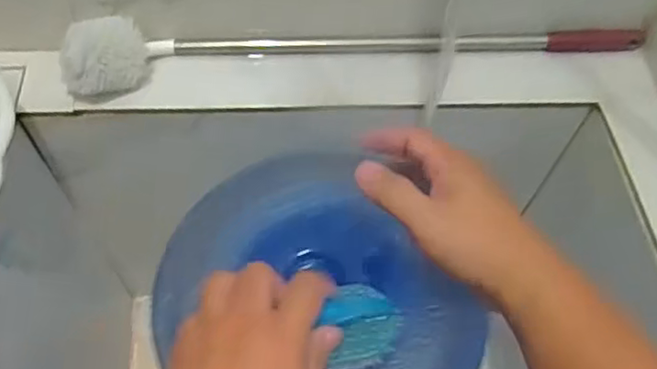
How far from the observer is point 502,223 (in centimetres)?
39.5

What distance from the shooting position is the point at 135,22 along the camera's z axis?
0.616 m

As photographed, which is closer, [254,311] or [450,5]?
[254,311]

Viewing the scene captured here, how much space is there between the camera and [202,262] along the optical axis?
496mm

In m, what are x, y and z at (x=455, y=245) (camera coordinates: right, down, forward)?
(0.078, 0.038, 0.401)

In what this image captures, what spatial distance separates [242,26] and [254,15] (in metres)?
0.017

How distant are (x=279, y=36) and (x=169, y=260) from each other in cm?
30.6

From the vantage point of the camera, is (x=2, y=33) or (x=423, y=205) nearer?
(x=423, y=205)

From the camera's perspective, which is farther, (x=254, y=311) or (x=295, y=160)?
(x=295, y=160)

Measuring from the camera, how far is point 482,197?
0.407m

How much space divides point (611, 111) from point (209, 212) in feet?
1.353

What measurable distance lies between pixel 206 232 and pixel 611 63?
45.8 cm

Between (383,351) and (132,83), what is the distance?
35.9cm

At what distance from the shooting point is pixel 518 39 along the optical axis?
681mm

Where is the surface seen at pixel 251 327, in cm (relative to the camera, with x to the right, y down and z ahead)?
(-4.6, 8.4, 37.6)

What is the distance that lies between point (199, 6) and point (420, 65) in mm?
236

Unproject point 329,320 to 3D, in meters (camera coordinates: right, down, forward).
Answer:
(0.001, 0.089, 0.420)

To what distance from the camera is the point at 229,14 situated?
67.4 cm

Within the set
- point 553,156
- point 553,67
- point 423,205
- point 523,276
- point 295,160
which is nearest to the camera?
point 523,276

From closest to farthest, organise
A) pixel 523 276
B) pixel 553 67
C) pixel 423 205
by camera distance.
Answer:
pixel 523 276 < pixel 423 205 < pixel 553 67

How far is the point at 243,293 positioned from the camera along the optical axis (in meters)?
0.396

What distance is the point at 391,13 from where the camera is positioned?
0.707 metres

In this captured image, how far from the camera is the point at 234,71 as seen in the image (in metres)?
0.666
